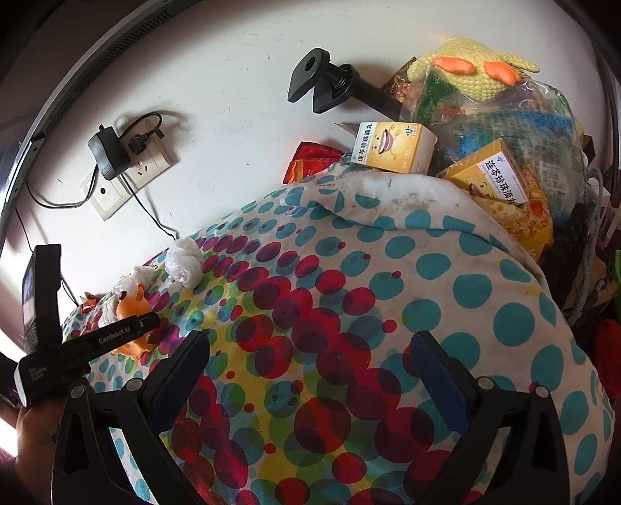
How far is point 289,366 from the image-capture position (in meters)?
0.14

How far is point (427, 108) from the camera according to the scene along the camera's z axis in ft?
0.70

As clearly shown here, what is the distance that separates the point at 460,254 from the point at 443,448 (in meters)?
0.12

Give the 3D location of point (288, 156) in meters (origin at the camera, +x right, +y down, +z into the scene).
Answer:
(-0.031, -0.157, 0.325)

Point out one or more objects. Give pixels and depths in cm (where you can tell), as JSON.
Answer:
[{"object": "black clamp mount", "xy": [326, 86], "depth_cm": 23.6}, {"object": "knitted yellow toy", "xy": [477, 73]}]

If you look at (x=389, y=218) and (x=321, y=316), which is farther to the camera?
(x=389, y=218)

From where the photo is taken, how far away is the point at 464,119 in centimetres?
19.8

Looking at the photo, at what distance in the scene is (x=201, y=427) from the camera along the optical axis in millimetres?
129

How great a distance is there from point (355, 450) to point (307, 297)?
11.4 cm

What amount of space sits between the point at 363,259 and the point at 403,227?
0.04 meters

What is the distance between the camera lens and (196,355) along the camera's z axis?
0.293ft

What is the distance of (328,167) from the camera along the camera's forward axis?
13.19 inches

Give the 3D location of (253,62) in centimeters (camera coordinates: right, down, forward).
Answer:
(-7.4, -26.5, 22.6)

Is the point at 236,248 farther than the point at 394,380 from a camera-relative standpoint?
Yes

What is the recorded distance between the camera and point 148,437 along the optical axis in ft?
0.13

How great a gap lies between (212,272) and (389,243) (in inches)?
7.57

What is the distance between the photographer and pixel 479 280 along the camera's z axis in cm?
11.8

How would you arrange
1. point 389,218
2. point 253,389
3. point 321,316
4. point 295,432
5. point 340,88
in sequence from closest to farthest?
1. point 295,432
2. point 253,389
3. point 321,316
4. point 389,218
5. point 340,88
